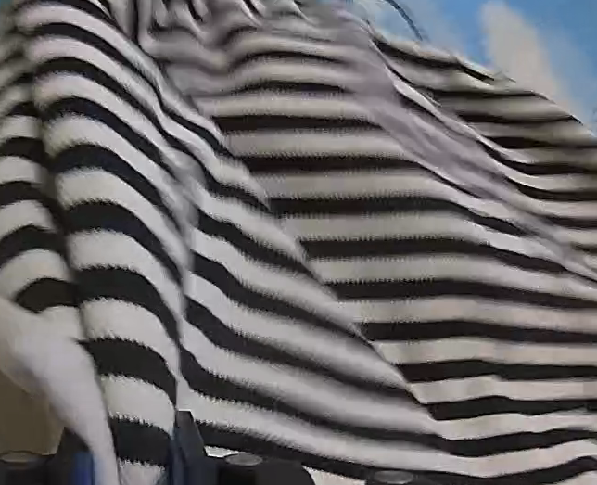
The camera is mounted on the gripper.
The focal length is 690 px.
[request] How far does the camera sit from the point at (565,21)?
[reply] 797 millimeters
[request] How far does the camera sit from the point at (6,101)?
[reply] 197 millimeters
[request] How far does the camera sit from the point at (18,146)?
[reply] 182 millimeters
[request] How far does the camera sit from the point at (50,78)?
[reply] 191 millimeters
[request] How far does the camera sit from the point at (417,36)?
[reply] 487 millimeters
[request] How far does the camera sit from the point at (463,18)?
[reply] 570 millimeters
